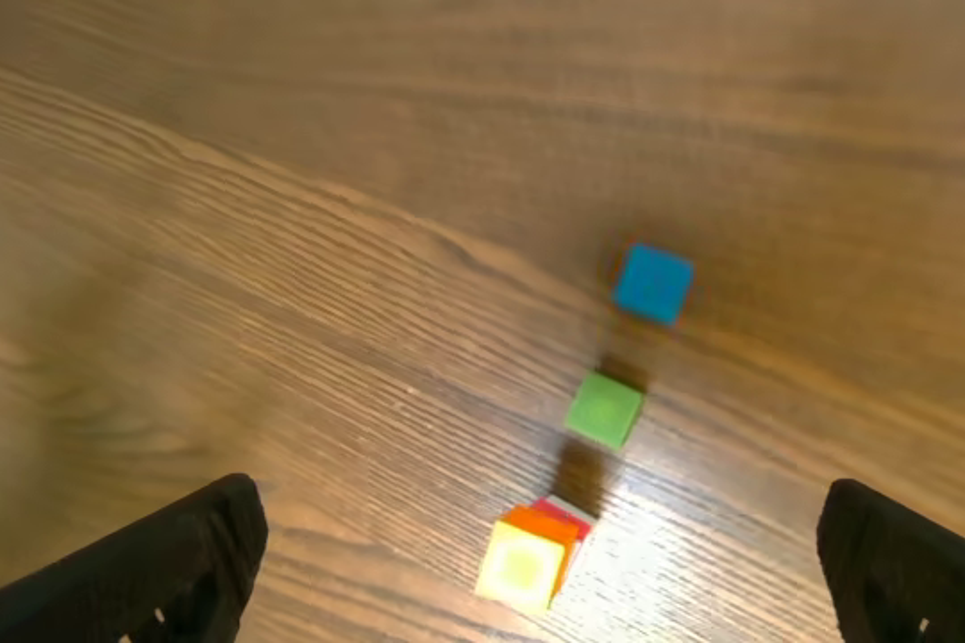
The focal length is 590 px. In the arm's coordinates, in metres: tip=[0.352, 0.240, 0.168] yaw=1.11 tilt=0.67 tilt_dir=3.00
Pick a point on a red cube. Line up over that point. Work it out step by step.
Red cube: at (572, 518)
Going straight down, the gripper lands at: (633, 446)
Gap right in the picture ≈ -0.022 m
Gap up in the picture ≈ -0.029 m
Picture right, in the arm's axes = (cos(yaw), sin(yaw)) = (cos(1.11), sin(1.11)) = (0.445, 0.896)
Picture up, in the arm's axes = (-sin(yaw), cos(yaw)) = (-0.896, 0.445)
Move = gap right × picture right + gap up × picture up = -0.022 × (0.445, 0.896) + (-0.029) × (-0.896, 0.445) = (0.016, -0.033) m
New position = tip + move = (0.352, 0.240) + (0.016, -0.033) = (0.368, 0.207) m
Length of the move = √(0.016² + (-0.033)²) = 0.037 m
Already lined up (within 0.02 m)? 0.037 ≥ 0.02, so no
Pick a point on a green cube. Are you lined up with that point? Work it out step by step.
Green cube: at (604, 409)
Going straight down, the gripper lands at: (633, 446)
Gap right in the picture ≈ -0.010 m
Gap up in the picture ≈ 0.016 m
Picture right, in the arm's axes = (cos(yaw), sin(yaw)) = (cos(1.11), sin(1.11)) = (0.445, 0.896)
Picture up, in the arm's axes = (-sin(yaw), cos(yaw)) = (-0.896, 0.445)
Move = gap right × picture right + gap up × picture up = -0.010 × (0.445, 0.896) + 0.016 × (-0.896, 0.445) = (-0.019, -0.002) m
New position = tip + move = (0.352, 0.240) + (-0.019, -0.002) = (0.333, 0.238) m
Length of the move = √((-0.019)² + (-0.002)²) = 0.019 m
Lined up (within 0.02 m)? 0.019 < 0.02, so yes
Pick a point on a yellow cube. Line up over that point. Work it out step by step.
Yellow cube: at (520, 561)
Going straight down, the gripper lands at: (633, 446)
Gap right in the picture ≈ -0.033 m
Gap up in the picture ≈ -0.037 m
Picture right, in the arm's axes = (cos(yaw), sin(yaw)) = (cos(1.11), sin(1.11)) = (0.445, 0.896)
Picture up, in the arm's axes = (-sin(yaw), cos(yaw)) = (-0.896, 0.445)
Move = gap right × picture right + gap up × picture up = -0.033 × (0.445, 0.896) + (-0.037) × (-0.896, 0.445) = (0.018, -0.046) m
New position = tip + move = (0.352, 0.240) + (0.018, -0.046) = (0.370, 0.194) m
Length of the move = √(0.018² + (-0.046)²) = 0.049 m
Already lined up (within 0.02 m)? 0.049 ≥ 0.02, so no
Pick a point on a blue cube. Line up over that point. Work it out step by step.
Blue cube: at (653, 283)
Going straight down, the gripper lands at: (633, 446)
Gap right in the picture ≈ 0.010 m
Gap up in the picture ≈ 0.071 m
Picture right, in the arm's axes = (cos(yaw), sin(yaw)) = (cos(1.11), sin(1.11)) = (0.445, 0.896)
Picture up, in the arm's axes = (-sin(yaw), cos(yaw)) = (-0.896, 0.445)
Move = gap right × picture right + gap up × picture up = 0.010 × (0.445, 0.896) + 0.071 × (-0.896, 0.445) = (-0.059, 0.041) m
New position = tip + move = (0.352, 0.240) + (-0.059, 0.041) = (0.293, 0.281) m
Length of the move = √((-0.059)² + 0.041²) = 0.072 m
Already lined up (within 0.02 m)? 0.072 ≥ 0.02, so no
